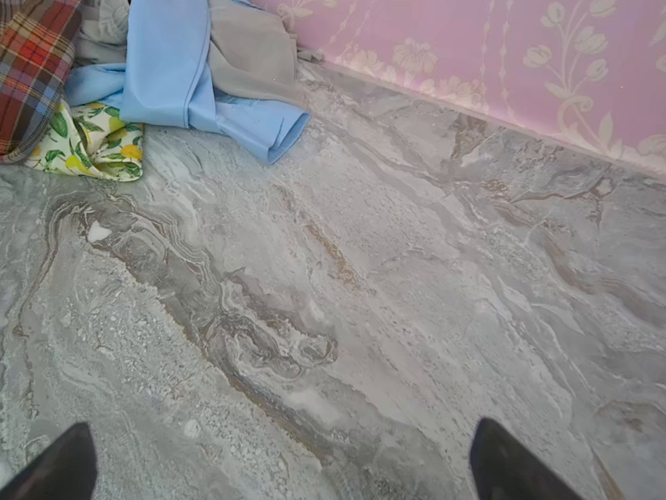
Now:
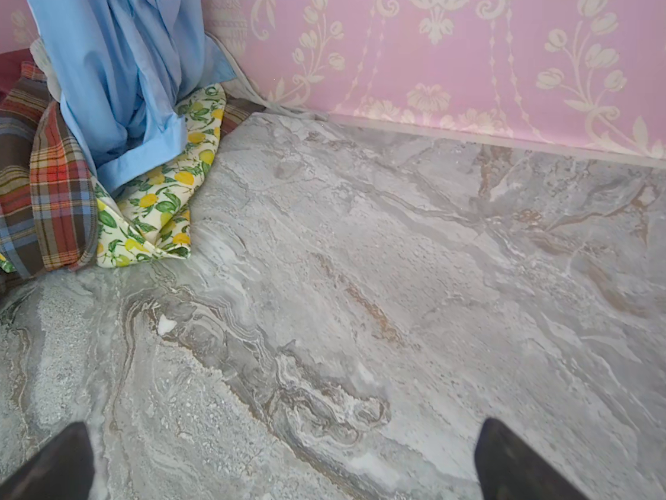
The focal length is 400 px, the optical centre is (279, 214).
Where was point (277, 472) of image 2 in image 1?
[207, 399]
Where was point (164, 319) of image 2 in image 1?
[97, 225]
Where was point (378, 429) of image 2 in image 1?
[323, 366]
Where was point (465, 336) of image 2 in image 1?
[421, 288]
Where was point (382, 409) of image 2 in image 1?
[329, 347]
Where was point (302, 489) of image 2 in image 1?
[232, 418]
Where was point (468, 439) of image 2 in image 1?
[413, 386]
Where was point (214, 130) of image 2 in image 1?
hidden
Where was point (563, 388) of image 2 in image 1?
[510, 348]
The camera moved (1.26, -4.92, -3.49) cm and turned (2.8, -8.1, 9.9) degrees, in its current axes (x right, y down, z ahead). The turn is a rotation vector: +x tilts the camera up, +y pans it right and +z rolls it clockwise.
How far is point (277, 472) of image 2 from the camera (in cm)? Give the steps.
In image 1: (207, 399)
Lens distortion: small, but non-square pixels can throw off triangulation
Depth ≈ 30.2 cm
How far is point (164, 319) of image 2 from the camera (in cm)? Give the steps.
In image 1: (97, 225)
Lens distortion: small, but non-square pixels can throw off triangulation
Depth ≈ 40.3 cm
